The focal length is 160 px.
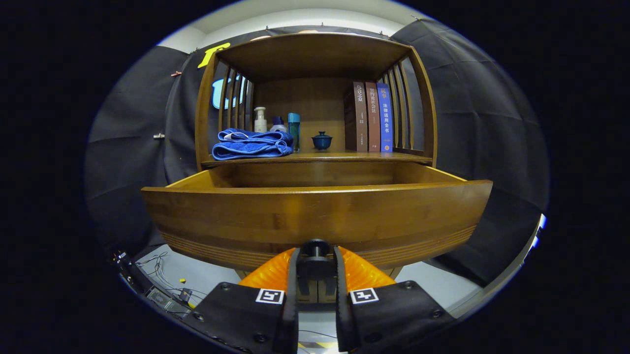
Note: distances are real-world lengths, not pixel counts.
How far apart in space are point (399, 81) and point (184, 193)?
604mm

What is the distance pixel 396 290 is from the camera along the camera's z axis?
60 millimetres

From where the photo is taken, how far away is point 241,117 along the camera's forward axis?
0.48 m

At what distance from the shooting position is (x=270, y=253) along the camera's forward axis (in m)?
0.16

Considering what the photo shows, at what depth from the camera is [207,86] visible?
9.57 inches

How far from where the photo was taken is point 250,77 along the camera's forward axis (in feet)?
1.50

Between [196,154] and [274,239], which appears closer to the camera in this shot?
[274,239]

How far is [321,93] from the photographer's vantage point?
1.821 ft

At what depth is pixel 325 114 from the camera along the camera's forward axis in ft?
1.92

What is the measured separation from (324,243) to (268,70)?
2.102 ft

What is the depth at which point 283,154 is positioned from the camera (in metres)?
0.33

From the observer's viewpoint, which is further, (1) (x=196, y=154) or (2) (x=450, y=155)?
(2) (x=450, y=155)

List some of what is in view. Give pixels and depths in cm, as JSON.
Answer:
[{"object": "folded blue towel", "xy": [252, 144], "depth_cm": 31.3}, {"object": "teal bottle", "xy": [294, 129], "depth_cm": 47.7}, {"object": "countertop", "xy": [339, 157], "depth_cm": 29.7}, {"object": "small blue lidded cup", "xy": [322, 140], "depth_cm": 50.7}, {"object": "white pump bottle", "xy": [260, 120], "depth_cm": 47.3}]

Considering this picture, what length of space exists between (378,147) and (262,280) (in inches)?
19.31

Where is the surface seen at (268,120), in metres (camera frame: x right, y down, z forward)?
(-0.206, -0.295, 0.590)

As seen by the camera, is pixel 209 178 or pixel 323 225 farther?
pixel 209 178

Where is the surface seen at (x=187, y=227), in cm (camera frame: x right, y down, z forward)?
(-17.3, 6.6, 15.1)

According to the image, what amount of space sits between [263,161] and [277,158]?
28mm
